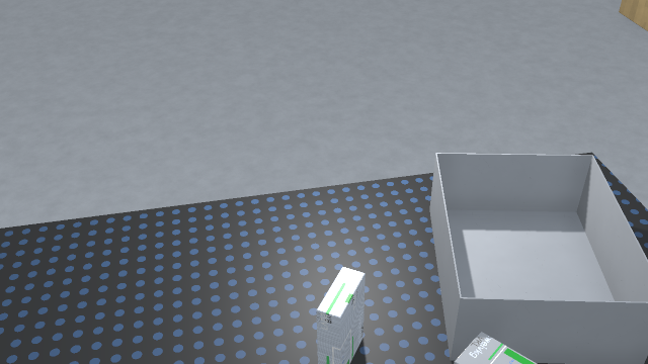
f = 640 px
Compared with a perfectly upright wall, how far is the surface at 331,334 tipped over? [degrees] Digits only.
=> 0
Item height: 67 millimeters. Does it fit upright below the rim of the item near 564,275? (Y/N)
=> Y
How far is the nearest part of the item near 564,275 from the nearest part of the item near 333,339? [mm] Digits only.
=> 105
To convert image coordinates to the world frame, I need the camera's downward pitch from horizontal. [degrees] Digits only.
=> 36
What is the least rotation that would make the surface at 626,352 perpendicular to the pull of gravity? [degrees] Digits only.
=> 90
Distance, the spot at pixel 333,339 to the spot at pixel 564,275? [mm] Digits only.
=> 371
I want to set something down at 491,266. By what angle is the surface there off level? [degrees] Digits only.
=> 0
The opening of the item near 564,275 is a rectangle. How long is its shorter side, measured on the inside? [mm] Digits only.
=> 226
